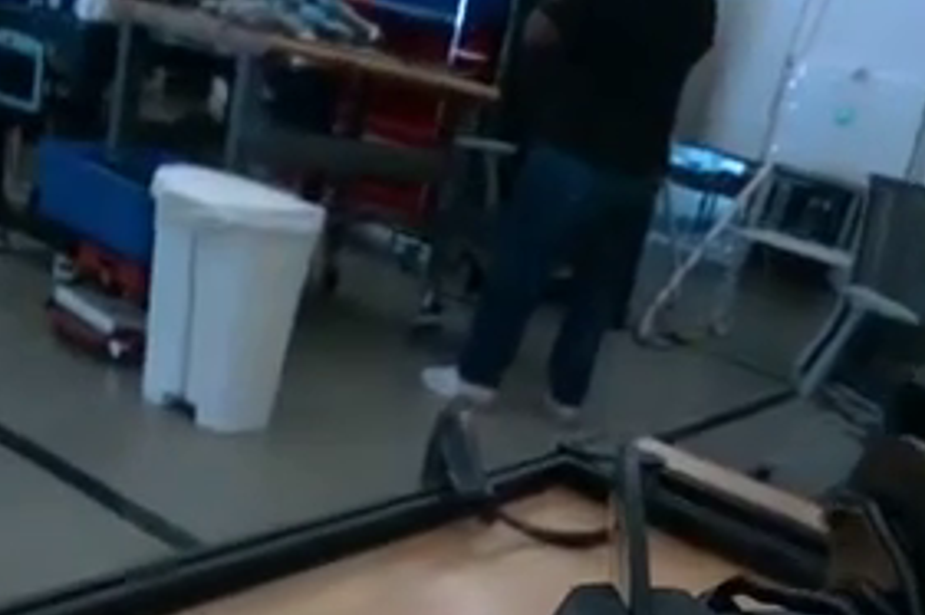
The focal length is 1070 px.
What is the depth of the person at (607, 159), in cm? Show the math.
Real size ≈ 44.1 cm
Edges: (525, 133), (660, 177)
Apparent size = √((660 - 525)² + (177 - 133)²) = 142 px
Distance = focal length × real size / apparent size = 1070 × 44.1 / 142 = 332.3 cm
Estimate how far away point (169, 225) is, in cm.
267.8
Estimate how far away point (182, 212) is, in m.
2.64
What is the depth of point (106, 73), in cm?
350.8
